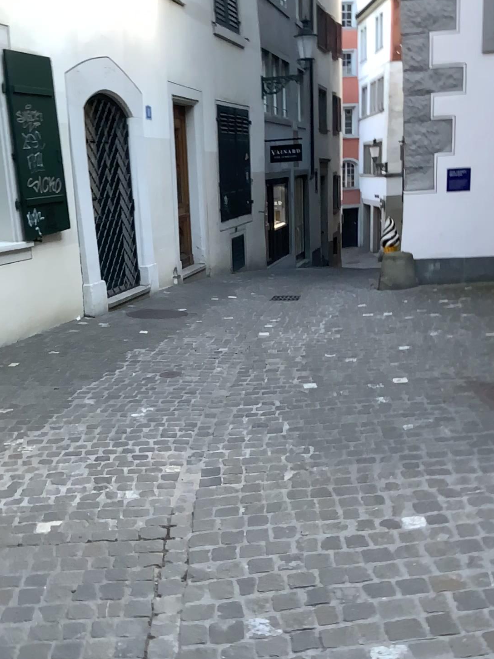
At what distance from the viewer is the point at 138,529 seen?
296 centimetres

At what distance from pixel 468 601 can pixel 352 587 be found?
14.4 inches

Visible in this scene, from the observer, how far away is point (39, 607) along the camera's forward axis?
2.41 metres

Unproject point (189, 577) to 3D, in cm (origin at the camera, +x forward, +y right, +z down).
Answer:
(259, -21, 89)

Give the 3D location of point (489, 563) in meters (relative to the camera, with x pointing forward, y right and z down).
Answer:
(2.47, 0.81, 0.79)

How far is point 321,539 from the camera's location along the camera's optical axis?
2756mm

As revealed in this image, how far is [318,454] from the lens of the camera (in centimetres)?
361

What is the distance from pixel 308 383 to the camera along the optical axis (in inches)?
191

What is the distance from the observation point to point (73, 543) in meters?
2.85

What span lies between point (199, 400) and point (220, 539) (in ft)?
6.17

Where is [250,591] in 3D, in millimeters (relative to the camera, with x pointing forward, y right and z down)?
(2465, 12, 893)

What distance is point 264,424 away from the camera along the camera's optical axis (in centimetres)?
415

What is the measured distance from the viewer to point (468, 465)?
130 inches

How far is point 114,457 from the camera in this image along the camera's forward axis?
3748 mm
